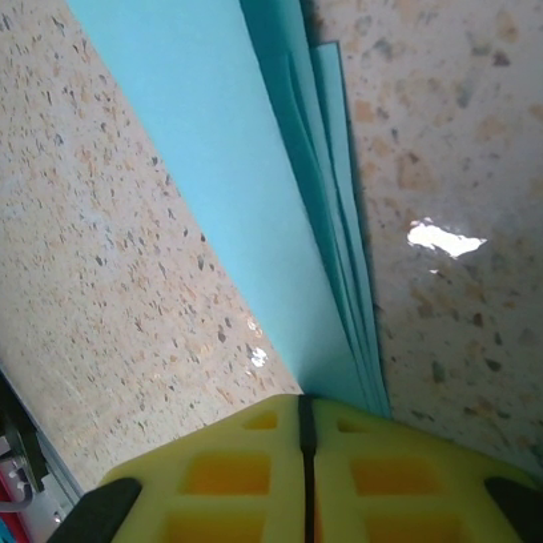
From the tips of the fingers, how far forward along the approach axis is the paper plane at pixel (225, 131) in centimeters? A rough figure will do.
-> 1 cm
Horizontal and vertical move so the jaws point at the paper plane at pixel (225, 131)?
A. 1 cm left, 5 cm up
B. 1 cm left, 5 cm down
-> A
